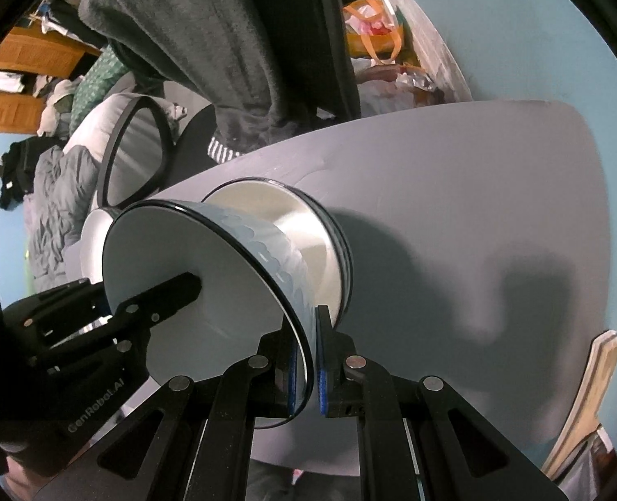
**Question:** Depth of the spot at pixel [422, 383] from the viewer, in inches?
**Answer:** 2.6 inches.

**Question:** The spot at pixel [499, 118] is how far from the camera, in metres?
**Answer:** 0.140 metres.

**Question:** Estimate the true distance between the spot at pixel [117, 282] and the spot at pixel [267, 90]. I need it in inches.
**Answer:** 12.5 inches.

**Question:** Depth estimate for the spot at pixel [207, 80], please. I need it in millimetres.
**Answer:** 320 millimetres.

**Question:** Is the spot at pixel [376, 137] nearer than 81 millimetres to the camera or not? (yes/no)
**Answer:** No.

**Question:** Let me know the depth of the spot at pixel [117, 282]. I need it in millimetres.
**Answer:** 104 millimetres.

